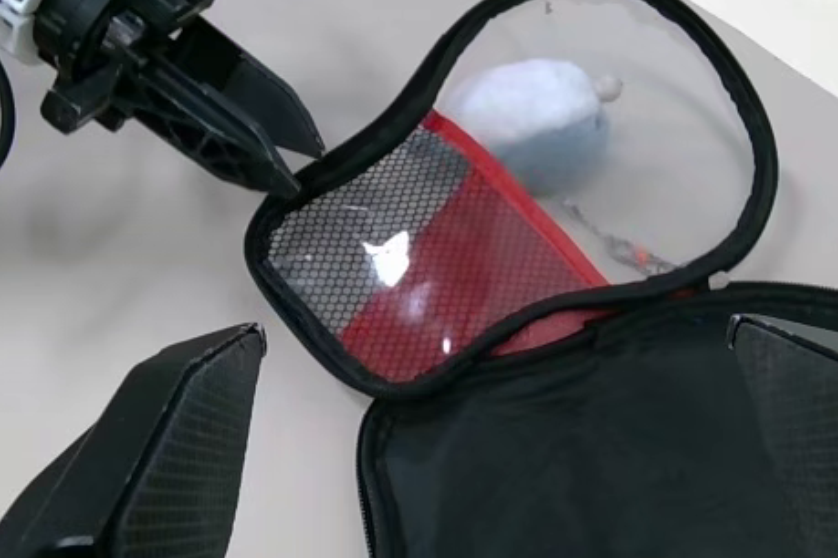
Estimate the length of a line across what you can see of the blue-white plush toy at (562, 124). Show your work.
Physical span ≈ 7.2 cm
Edge pixels: (497, 67), (602, 160)
Span in pixels = sqrt((602 - 497)^2 + (160 - 67)^2) = 140 px
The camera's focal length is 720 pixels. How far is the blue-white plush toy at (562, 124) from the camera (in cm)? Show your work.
Distance from the camera = focal length * physical span / span in pixels = 720 * 7.2 / 140 = 37.0 cm
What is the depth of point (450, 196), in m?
0.311
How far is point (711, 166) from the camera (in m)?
0.374
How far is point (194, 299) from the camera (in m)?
0.303
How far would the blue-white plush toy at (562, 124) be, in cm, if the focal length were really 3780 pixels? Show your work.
Distance from the camera = focal length * physical span / span in pixels = 3780 * 7.2 / 140 = 194.4 cm
